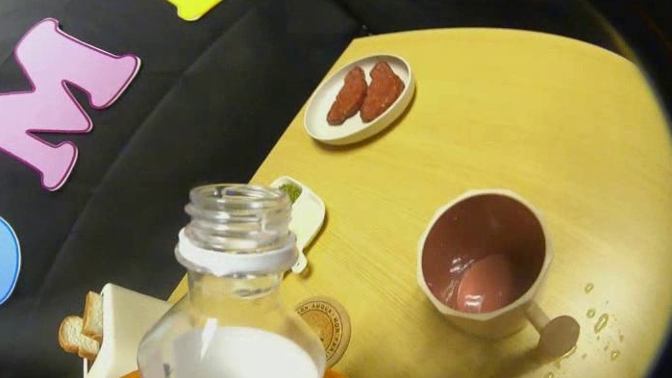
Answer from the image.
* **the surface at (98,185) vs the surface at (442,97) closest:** surface at (442,97)
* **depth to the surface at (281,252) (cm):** 8.5
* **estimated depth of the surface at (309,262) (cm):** 39.2
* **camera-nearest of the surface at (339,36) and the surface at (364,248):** surface at (364,248)
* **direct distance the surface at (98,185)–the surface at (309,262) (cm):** 44.5
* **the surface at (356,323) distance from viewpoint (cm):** 28.9
